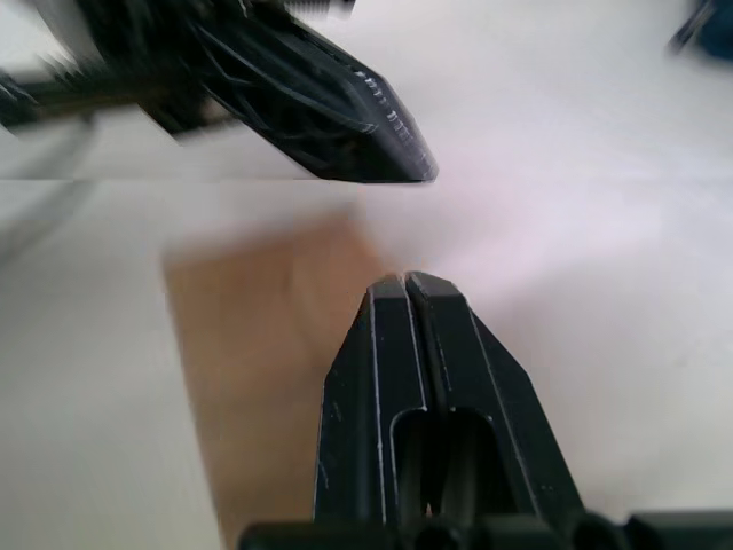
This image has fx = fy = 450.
### Work out how far the spot at (x=242, y=87) is from the camera's viewpoint. (in mm) Tell me briefly.
In camera coordinates, the spot at (x=242, y=87) has a depth of 119 millimetres.

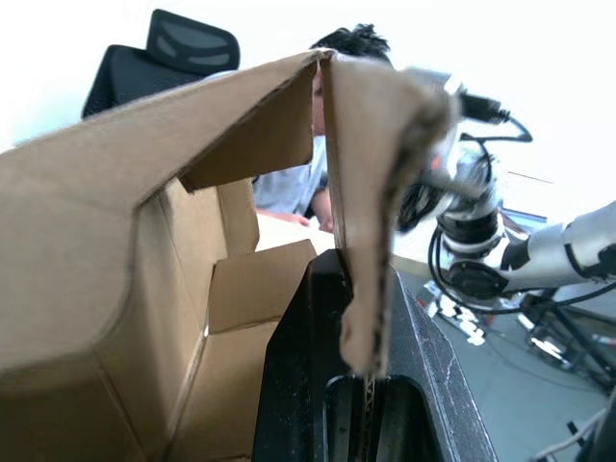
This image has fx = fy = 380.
### Work out how far the spot at (x=437, y=169) is from the camera's viewpoint. (in mm) Tell me briefly.
In camera coordinates, the spot at (x=437, y=169) has a depth of 267 millimetres.

